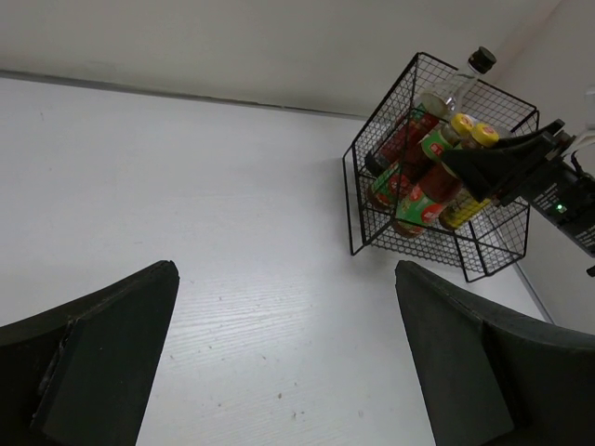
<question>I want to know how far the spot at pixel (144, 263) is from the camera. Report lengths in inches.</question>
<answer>17.1 inches, roughly.</answer>
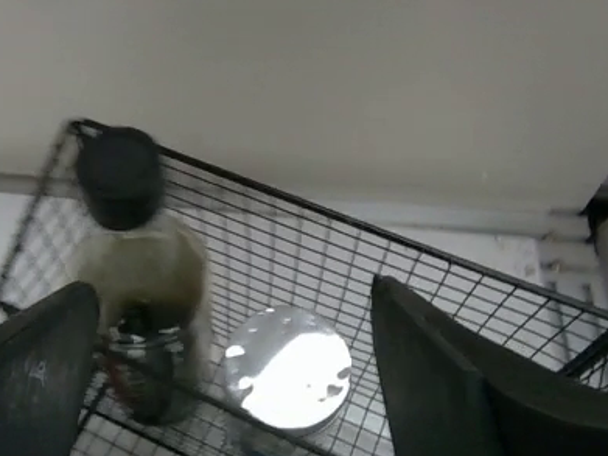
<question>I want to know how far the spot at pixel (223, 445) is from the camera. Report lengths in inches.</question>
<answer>16.5 inches, roughly.</answer>
